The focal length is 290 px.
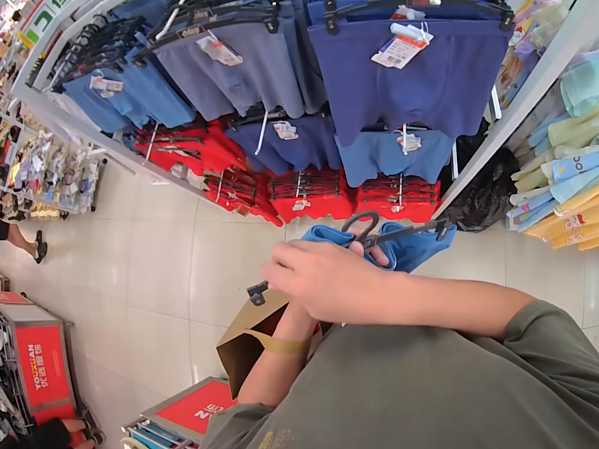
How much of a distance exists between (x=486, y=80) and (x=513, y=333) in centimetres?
42.8

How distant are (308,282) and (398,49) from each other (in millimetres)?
364

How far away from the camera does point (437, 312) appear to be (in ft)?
0.885

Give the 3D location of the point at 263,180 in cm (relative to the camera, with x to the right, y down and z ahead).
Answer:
(-15.5, -18.4, 123.5)

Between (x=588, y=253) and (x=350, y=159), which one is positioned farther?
(x=588, y=253)

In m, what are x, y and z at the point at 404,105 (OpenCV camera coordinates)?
(0.195, -0.234, 0.507)

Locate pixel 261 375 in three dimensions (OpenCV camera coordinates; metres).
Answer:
(-0.062, 0.209, 0.371)

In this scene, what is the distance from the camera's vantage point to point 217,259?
5.505 ft

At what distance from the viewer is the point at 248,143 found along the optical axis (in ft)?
2.749

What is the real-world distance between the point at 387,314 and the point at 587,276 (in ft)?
5.561

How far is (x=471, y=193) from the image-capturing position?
1106mm

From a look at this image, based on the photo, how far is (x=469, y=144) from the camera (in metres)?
1.211

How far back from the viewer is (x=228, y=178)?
126.7 centimetres

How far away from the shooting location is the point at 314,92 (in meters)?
0.586

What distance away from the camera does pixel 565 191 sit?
50.7cm

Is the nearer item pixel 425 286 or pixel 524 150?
pixel 425 286

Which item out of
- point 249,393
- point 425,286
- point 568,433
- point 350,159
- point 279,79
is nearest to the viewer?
point 568,433

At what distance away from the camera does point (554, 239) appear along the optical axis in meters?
0.758

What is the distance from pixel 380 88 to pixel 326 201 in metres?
0.701

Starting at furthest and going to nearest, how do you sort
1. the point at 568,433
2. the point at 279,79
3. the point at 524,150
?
the point at 524,150
the point at 279,79
the point at 568,433

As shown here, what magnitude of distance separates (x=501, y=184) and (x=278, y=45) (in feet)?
3.332

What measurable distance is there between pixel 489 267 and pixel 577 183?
0.928 metres
